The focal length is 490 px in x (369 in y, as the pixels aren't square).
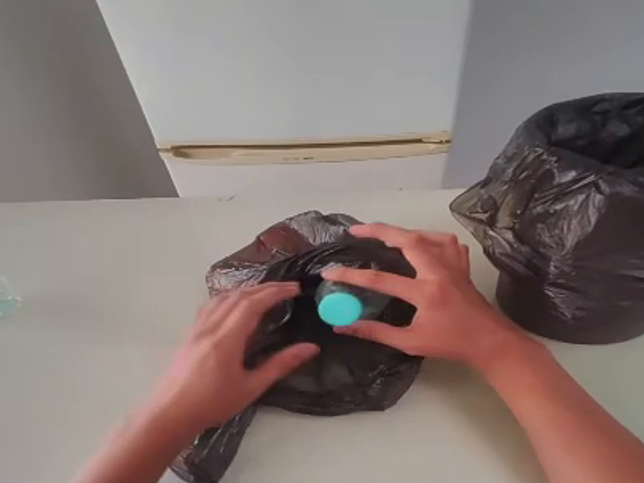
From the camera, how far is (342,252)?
46.9cm

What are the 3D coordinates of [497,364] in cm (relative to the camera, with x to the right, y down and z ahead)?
(12.8, 12.1, 35.6)

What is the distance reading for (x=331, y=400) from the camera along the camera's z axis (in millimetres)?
400

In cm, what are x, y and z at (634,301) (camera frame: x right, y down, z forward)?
(21.7, 5.8, 34.7)

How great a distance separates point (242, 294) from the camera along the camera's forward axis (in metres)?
0.365

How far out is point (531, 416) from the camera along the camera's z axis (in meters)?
0.342

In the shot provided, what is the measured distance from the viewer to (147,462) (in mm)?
311

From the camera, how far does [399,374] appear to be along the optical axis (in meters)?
0.411

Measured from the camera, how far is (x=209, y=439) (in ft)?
1.258

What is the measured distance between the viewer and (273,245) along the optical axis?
58.6cm

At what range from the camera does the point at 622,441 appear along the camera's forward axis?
1.054 feet
